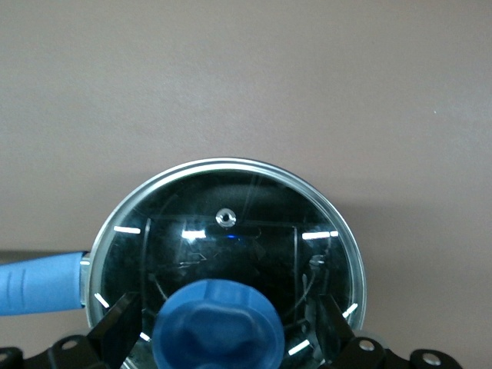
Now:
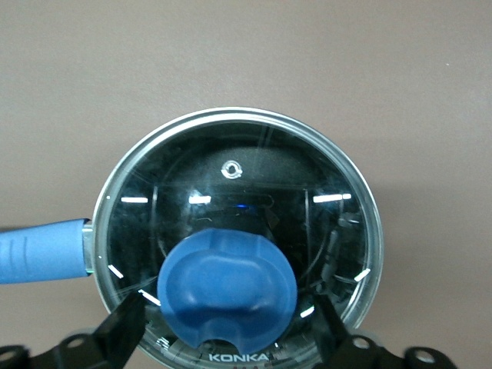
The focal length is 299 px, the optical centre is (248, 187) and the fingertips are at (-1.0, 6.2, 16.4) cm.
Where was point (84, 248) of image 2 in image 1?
[81, 281]
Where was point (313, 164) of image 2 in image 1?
[303, 206]
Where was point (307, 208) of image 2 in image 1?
[295, 243]
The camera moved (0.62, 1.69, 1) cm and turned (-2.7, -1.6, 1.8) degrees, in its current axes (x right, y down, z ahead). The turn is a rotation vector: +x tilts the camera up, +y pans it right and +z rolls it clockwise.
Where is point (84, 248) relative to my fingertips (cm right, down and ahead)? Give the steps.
Same point in image 1: (81, 281)
Lens distortion: small
Without the rotation = (81, 281) rotated by (2.7, 1.6, -1.8) degrees = (97, 269)
Shift in y = 269 - 248 = 21 px
Pixels from centre = 269 - 187 = 82 px
Depth = (focal length * move down - pixels from centre * move ahead) / shift = (299 * 1.69 - 82 * 1) / 21 = (505.31 - 82) / 21 = 423.31 / 21 = 20.2 cm
Right of the camera = (x - centre x) * depth / focal length = (84 - 248) * 20.2 / 299 = -11.1 cm
Down from the camera = (y - centre y) * depth / focal length = (248 - 187) * 20.2 / 299 = 4.1 cm
From the fingertips = (right, down, depth) - fingertips = (-11.1, 4.1, 20.2) - (-1.0, 6.2, 16.4) = (-10.1, -2.1, 3.8) cm
Is that point where the fingertips would close? no
